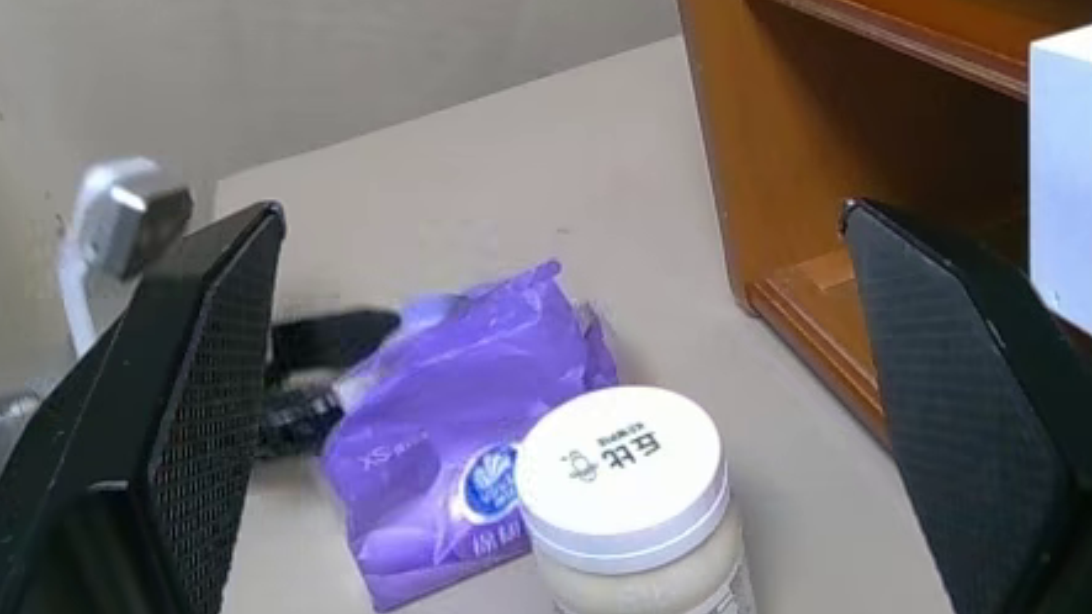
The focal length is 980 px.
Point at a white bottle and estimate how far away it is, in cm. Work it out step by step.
Location: (632, 519)
Opposite edges: (538, 557), (735, 511)
Apparent span = √((735 - 538)² + (557 - 511)²) = 202 px
Real span ≈ 4.8 cm
Distance = focal length × real span / apparent span = 980 × 4.8 / 202 = 23.3 cm
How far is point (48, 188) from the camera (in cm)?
87.0
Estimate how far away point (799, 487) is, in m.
0.316
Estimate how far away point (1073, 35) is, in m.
0.166
